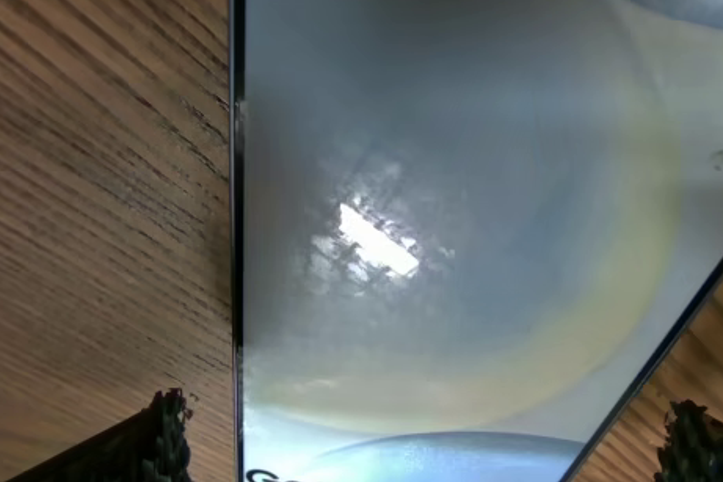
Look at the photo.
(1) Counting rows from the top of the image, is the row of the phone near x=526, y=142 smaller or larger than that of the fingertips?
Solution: smaller
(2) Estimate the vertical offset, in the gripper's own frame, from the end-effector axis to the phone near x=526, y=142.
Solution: up by 2.1 inches
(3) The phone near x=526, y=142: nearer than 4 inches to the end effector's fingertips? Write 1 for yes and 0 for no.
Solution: 1
